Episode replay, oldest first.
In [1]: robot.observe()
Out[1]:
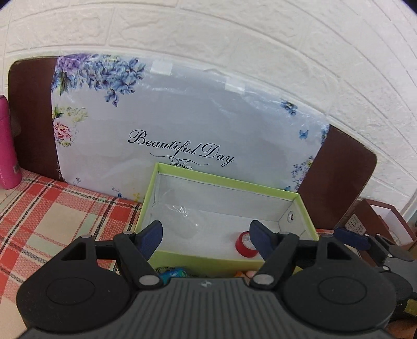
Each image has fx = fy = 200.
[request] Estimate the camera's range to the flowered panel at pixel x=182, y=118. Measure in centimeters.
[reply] Around 27.2 cm
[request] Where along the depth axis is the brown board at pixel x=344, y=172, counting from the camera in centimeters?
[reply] Around 33.9 cm
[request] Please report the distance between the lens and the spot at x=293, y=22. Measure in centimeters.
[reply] Around 20.4 cm
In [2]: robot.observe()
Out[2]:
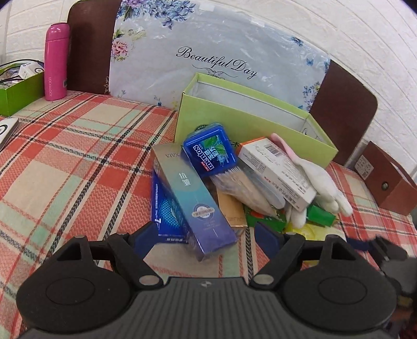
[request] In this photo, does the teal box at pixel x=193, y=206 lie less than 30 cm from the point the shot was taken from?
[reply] Yes
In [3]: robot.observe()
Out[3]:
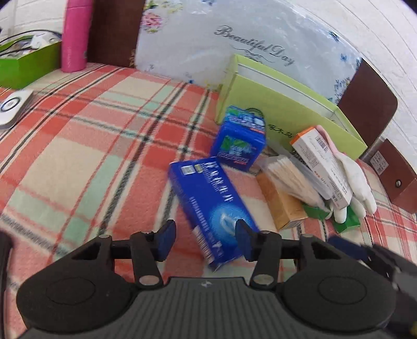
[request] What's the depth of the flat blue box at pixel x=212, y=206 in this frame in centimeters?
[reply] Around 16.7 cm
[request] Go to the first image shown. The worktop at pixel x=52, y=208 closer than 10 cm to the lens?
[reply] No
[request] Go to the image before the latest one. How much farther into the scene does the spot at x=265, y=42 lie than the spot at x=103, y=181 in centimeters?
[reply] Around 9.3 cm
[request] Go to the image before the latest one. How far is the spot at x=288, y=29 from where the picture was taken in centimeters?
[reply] Around 30.1 cm
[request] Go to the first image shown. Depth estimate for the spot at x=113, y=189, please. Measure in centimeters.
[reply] Around 34.7 cm
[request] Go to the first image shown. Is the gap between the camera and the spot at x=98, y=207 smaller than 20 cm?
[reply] No
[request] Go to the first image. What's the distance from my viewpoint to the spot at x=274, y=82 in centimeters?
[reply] Around 26.6 cm
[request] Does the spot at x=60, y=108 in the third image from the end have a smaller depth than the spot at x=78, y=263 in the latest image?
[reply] No
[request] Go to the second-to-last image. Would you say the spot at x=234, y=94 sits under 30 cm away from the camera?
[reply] No
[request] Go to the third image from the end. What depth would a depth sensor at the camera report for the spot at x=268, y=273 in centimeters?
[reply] Around 6.4 cm
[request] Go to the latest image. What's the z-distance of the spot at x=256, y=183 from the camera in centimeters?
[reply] Around 23.6 cm
